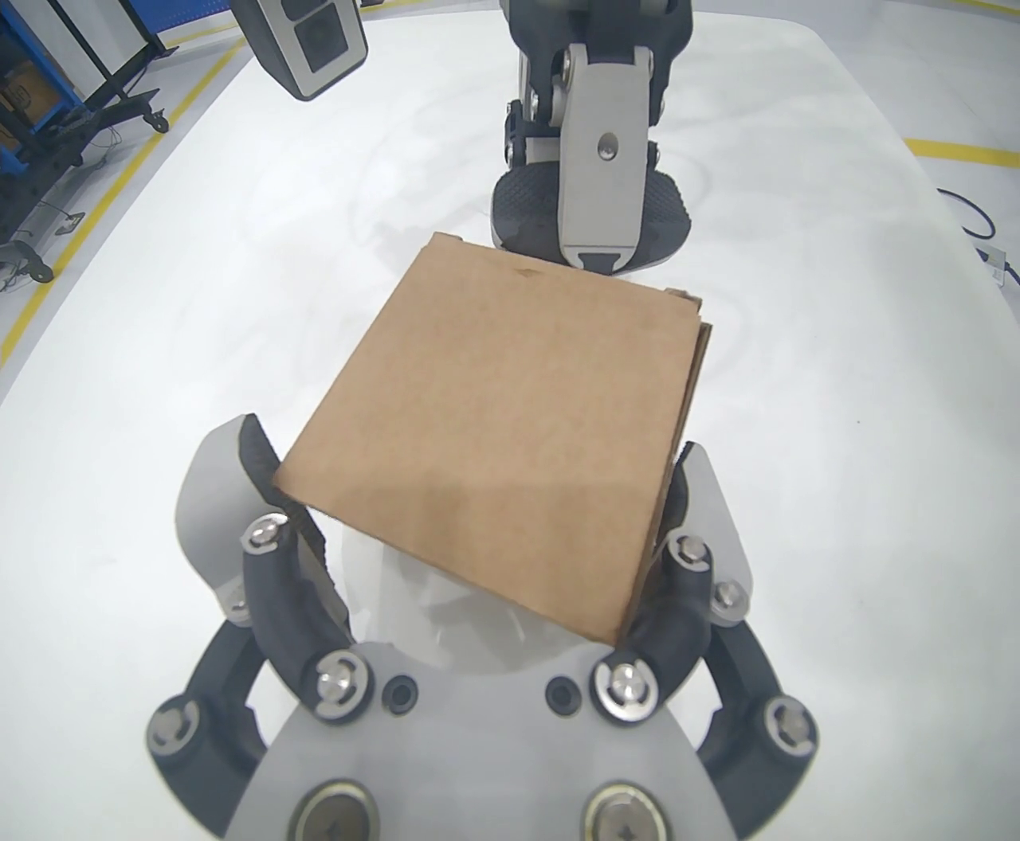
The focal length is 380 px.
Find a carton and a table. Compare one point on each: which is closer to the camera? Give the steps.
Carton: at (493, 415), depth ≈ 9.2 cm
Table: at (798, 398), depth ≈ 17.0 cm
Comparison: 9.2 < 17.0
Closer: carton
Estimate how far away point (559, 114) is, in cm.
10.2
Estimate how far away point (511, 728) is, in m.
0.05
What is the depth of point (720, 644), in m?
0.07
